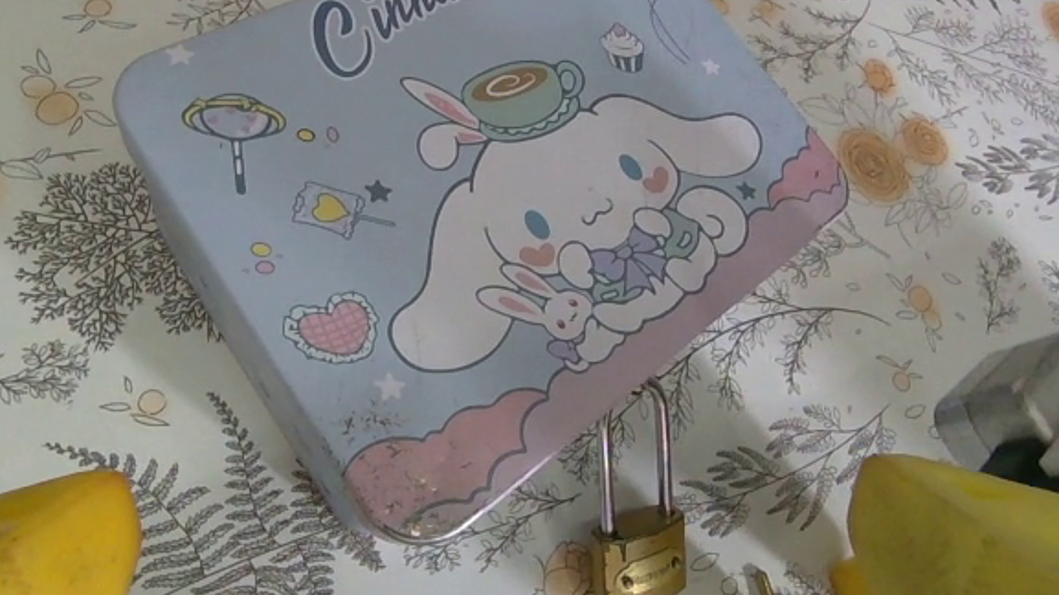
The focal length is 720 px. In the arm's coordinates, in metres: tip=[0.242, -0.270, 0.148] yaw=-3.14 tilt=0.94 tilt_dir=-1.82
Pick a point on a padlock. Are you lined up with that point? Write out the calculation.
Padlock: at (639, 562)
Spot straight below the gripper: (401, 527)
Gap right in the image ≈ 0.084 m
Gap up in the image ≈ -0.006 m
Image right, in the arm's axes = (cos(yaw), sin(yaw)) = (cos(-3.14), sin(-3.14)) = (-1.000, -0.002)
Image up, in the arm's axes = (-sin(yaw), cos(yaw)) = (0.002, -1.000)
Move = gap right · image right + gap up · image up = 0.084 · (-1.000, -0.002) + (-0.006) · (0.002, -1.000) = (-0.084, 0.006) m
Target = tip + move = (0.242, -0.270) + (-0.084, 0.006) = (0.158, -0.264) m
Length of the move = √((-0.084)² + 0.006²) = 0.084 m
Lined up (within 0.02 m)? 0.084 ≥ 0.02, so no
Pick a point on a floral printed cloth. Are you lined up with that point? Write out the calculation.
Floral printed cloth: at (13, 17)
Spot straight below the gripper: (401, 527)
Gap right in the image ≈ -0.125 m
Gap up in the image ≈ 0.161 m
Image right, in the arm's axes = (cos(yaw), sin(yaw)) = (cos(-3.14), sin(-3.14)) = (-1.000, -0.002)
Image up, in the arm's axes = (-sin(yaw), cos(yaw)) = (0.002, -1.000)
Move = gap right · image right + gap up · image up = -0.125 · (-1.000, -0.002) + 0.161 · (0.002, -1.000) = (0.125, -0.161) m
Target = tip + move = (0.242, -0.270) + (0.125, -0.161) = (0.367, -0.431) m
Length of the move = √(0.125² + (-0.161)²) = 0.204 m
Lined up (within 0.02 m)? 0.204 ≥ 0.02, so no
